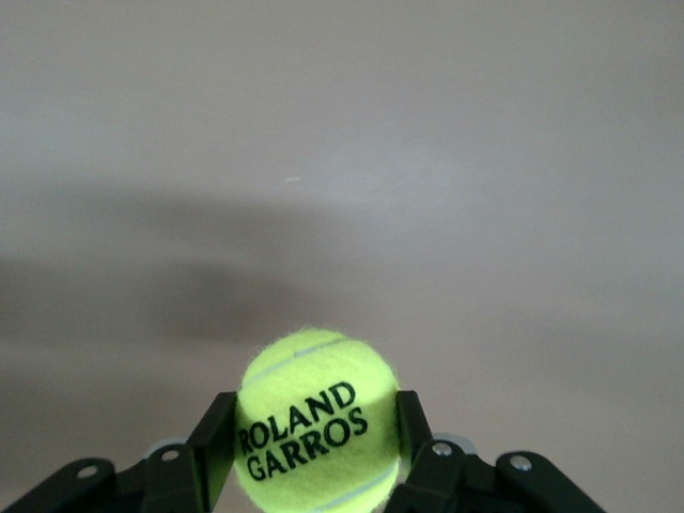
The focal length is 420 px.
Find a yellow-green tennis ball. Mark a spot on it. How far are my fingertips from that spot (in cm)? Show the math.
Where the fingertips would meet: pixel (317, 408), depth ≈ 16.4 cm
Yellow-green tennis ball: pixel (316, 435), depth ≈ 12.9 cm
Forward = object depth - fingertip depth = 12.9 - 16.4 = -3.5 cm
Right of the fingertips ≈ 0.2 cm
Down from the fingertips ≈ -0.4 cm
Total distance = sqrt(forward^2 + right^2 + down^2) = sqrt((-3.5)^2 + 0.2^2 + (-0.4)^2) = 3.5 cm
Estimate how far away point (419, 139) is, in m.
0.375
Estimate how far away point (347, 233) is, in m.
0.382
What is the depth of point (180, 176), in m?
0.366
